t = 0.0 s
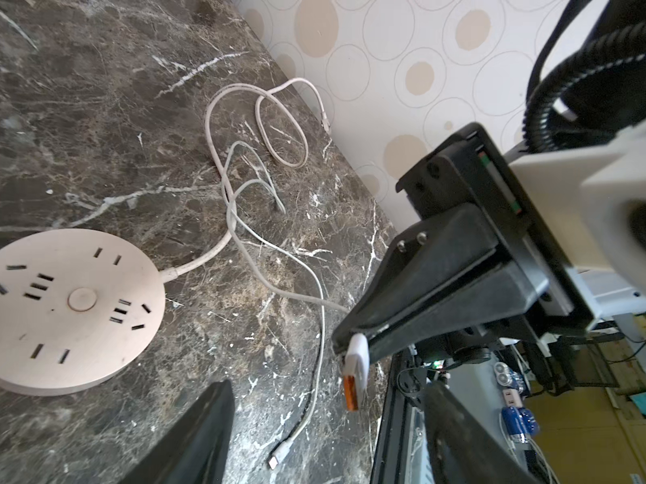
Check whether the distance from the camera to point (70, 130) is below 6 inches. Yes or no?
No.
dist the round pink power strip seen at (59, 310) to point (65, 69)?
My estimate is 9.4 inches.
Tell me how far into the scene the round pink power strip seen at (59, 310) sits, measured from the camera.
It's roughly 6.8 inches from the lens.
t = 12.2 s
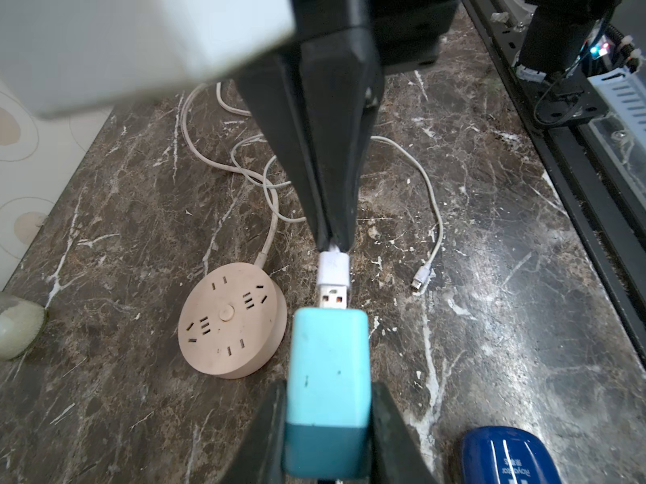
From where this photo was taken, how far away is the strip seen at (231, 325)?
About 10.0 inches.
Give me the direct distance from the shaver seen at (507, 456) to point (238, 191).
~14.4 inches
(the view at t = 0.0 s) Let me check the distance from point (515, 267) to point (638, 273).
~1.6 inches
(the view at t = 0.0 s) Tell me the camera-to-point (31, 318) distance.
About 6.4 inches from the camera.
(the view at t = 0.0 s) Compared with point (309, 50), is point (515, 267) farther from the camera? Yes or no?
No.
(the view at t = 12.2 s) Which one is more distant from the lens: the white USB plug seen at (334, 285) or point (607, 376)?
Point (607, 376) is more distant.
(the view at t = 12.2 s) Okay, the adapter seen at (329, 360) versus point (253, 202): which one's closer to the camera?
The closer one is the adapter seen at (329, 360).
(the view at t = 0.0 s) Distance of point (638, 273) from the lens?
Depth: 3.0 inches.
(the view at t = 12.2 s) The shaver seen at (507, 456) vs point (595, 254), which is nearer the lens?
Looks like the shaver seen at (507, 456).
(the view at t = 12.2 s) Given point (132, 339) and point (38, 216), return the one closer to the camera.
I'd say point (132, 339).
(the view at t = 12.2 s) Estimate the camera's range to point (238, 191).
Roughly 14.8 inches.
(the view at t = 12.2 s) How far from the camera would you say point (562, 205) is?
I'd estimate 10.8 inches.
